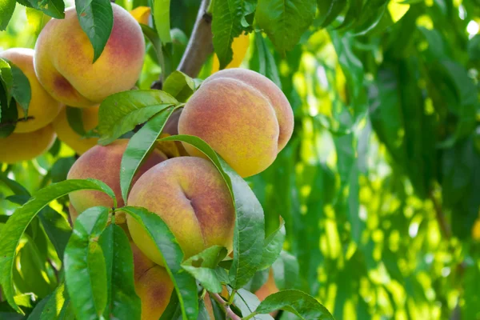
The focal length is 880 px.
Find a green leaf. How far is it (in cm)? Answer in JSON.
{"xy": [244, 215], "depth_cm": 55.5}
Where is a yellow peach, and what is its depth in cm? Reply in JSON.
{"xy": [239, 119], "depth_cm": 59.9}
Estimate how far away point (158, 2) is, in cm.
69.3
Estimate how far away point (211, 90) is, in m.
0.610
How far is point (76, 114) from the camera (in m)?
0.745
